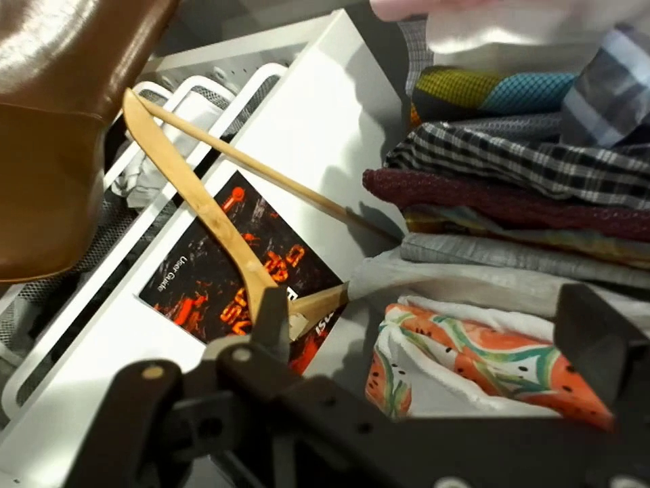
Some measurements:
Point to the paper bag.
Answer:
not in this picture
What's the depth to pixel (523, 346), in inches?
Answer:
14 in
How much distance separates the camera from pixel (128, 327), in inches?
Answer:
17 in
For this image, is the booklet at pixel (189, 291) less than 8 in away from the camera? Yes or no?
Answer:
no
